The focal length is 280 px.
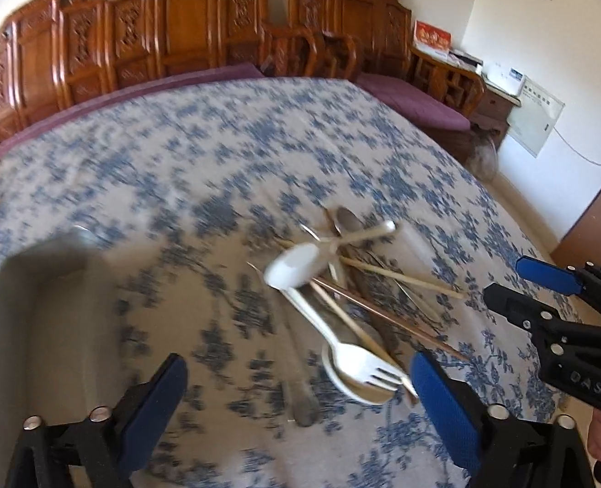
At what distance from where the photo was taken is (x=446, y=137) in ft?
3.284

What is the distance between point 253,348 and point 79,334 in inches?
5.98

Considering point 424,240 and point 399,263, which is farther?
point 424,240

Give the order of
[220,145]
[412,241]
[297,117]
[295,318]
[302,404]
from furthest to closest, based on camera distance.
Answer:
[297,117] > [220,145] > [412,241] > [295,318] > [302,404]

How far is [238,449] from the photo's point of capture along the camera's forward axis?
0.142 m

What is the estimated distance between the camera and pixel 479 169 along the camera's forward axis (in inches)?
57.33

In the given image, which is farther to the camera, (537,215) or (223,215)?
(537,215)

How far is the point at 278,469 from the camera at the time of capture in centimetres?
13.6

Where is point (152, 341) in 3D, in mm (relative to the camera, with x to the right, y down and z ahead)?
(-113, 71, 183)

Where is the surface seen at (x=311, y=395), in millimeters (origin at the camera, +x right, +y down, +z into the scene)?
(8, 104, 174)

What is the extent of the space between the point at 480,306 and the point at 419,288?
0.247 ft

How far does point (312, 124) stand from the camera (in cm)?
44.8

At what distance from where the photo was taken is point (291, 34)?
0.756 m

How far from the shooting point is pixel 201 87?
1.807ft

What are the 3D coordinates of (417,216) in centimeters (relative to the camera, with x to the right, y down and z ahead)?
(14.1, -3.5, 31.8)

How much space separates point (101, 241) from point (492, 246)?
46.3 cm

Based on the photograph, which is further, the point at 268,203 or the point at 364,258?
the point at 268,203

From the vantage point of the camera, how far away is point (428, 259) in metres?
0.274

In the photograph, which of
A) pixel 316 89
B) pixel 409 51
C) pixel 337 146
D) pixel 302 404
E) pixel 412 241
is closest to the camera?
pixel 302 404

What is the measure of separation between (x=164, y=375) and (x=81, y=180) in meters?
0.365

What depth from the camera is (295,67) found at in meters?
0.806

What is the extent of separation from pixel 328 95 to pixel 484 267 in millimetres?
484

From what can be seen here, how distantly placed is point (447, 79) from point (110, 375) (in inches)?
61.98
